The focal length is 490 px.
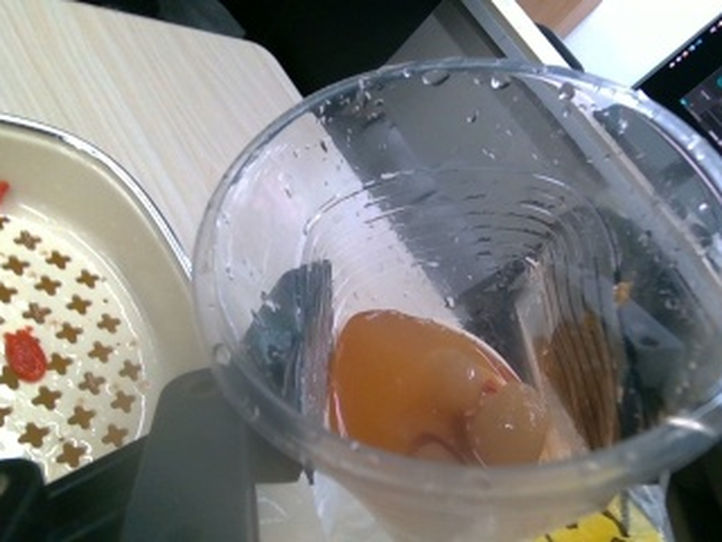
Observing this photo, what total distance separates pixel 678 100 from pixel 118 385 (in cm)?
191.3

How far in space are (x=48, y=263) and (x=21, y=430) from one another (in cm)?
5.8

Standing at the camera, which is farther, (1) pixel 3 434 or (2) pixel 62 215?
(2) pixel 62 215

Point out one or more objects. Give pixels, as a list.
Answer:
- clear plastic cup (488, 294)

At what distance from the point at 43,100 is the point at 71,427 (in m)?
0.285

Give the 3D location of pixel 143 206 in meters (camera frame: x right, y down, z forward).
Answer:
(-0.078, -0.023, 0.182)

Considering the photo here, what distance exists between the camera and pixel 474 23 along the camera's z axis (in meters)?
1.558

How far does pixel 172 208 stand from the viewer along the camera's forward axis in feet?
1.192

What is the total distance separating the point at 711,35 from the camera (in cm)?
147.8

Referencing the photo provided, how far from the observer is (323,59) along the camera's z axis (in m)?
1.375

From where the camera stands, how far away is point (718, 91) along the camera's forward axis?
149.9cm

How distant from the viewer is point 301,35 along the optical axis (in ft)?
4.572

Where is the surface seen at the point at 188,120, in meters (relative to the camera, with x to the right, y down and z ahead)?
(-0.146, -0.128, 0.428)

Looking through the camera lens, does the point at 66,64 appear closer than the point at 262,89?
Yes

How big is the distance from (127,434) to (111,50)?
37.2cm

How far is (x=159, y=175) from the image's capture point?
0.374m

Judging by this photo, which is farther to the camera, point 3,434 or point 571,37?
point 571,37

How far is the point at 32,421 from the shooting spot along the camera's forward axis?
148 millimetres
